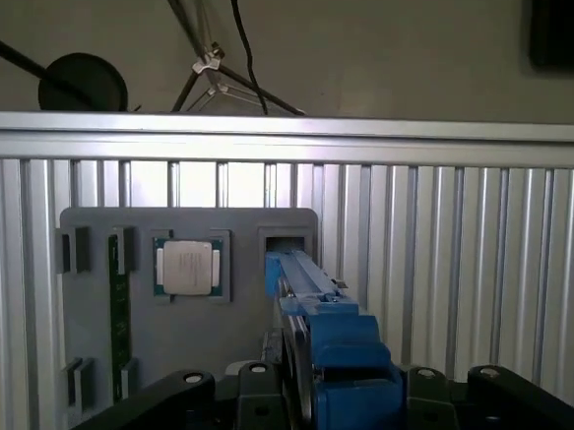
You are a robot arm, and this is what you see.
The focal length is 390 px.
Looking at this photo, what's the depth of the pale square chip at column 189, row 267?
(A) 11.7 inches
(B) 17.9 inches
A
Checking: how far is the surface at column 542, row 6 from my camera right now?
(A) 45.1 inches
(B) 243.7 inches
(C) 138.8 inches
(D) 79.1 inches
A
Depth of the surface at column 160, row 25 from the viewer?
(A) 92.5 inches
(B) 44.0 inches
B
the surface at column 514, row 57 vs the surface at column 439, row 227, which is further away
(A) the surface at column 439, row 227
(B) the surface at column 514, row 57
B
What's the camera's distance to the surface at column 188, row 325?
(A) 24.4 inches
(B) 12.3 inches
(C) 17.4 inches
B
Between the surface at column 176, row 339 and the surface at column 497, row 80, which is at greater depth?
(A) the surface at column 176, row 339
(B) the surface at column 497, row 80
B
